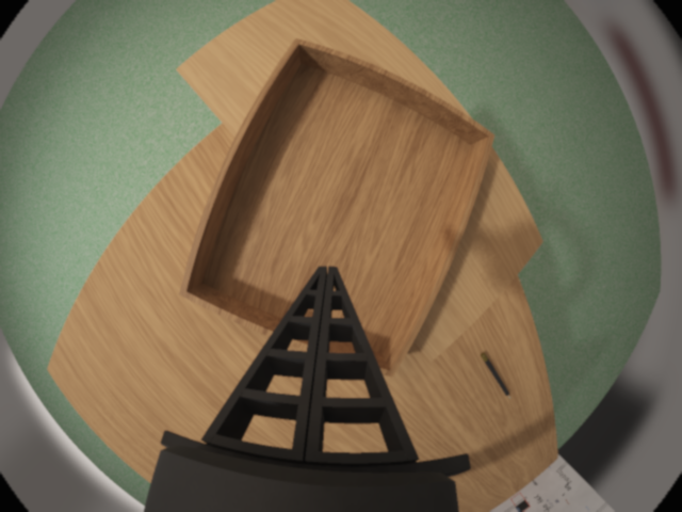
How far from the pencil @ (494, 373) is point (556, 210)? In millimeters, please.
1742 mm
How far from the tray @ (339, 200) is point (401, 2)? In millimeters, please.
1864 mm
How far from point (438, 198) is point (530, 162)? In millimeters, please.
1611 mm
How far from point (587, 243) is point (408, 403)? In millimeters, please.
2305 mm
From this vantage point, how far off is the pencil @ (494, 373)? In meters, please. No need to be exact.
0.31 m
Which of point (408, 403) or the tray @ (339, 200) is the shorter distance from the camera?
the tray @ (339, 200)
